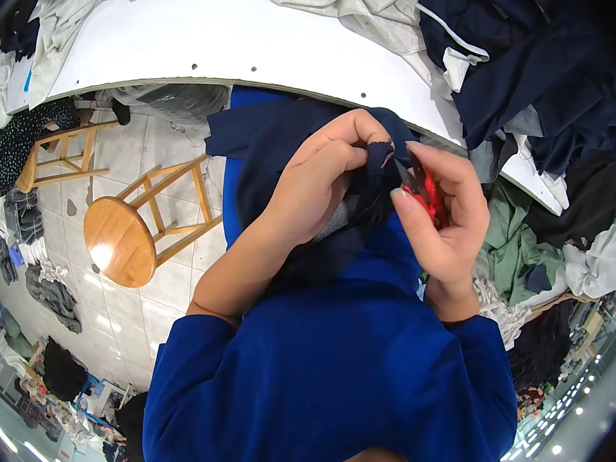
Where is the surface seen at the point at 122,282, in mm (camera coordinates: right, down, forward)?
(-543, 154, 529)

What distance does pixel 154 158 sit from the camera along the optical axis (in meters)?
0.949

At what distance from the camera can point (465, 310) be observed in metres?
0.254

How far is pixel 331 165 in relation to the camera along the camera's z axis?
0.144m

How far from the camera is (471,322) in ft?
0.880

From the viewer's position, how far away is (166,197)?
1.031m

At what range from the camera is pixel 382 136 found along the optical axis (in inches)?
5.62

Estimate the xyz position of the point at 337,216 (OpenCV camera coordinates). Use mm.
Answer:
(33, -16, 268)

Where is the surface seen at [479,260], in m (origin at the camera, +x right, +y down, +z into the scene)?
(0.832, 0.139, 0.923)

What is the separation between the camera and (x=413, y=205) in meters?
0.152

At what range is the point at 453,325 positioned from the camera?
26.8cm

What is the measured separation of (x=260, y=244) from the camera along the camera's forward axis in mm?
200
